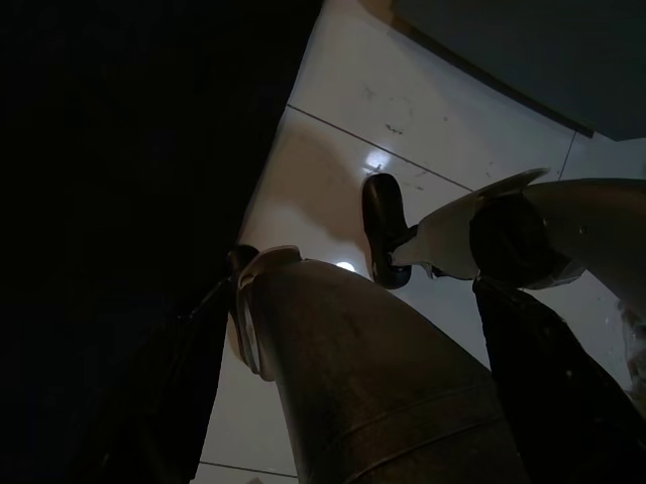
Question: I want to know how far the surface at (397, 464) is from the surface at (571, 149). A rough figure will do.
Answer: 83 cm

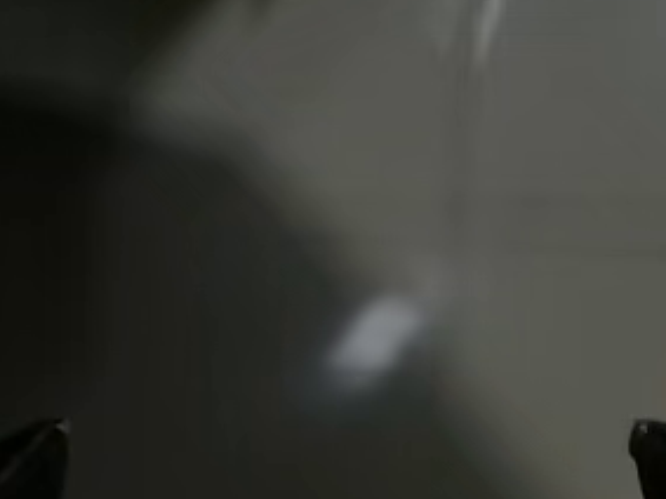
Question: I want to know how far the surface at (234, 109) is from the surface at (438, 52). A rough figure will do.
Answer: 22 cm

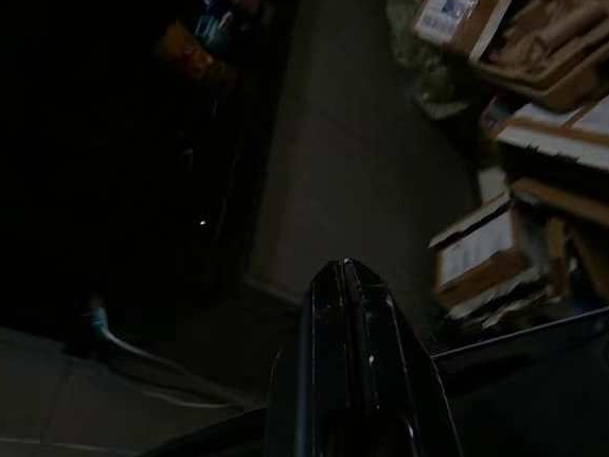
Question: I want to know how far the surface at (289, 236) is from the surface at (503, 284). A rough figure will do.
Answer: 38 cm

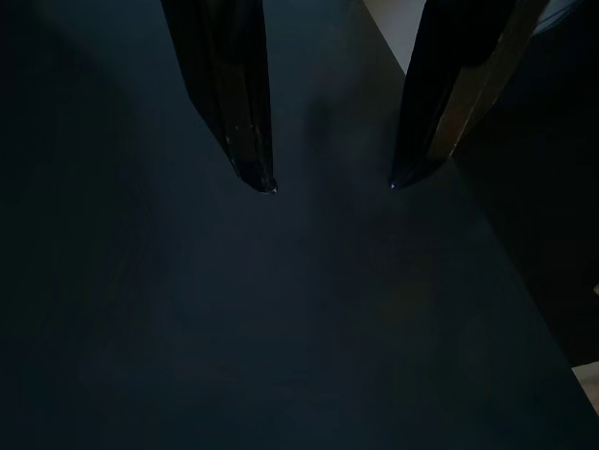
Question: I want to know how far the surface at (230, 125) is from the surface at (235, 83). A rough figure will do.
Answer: 1 cm

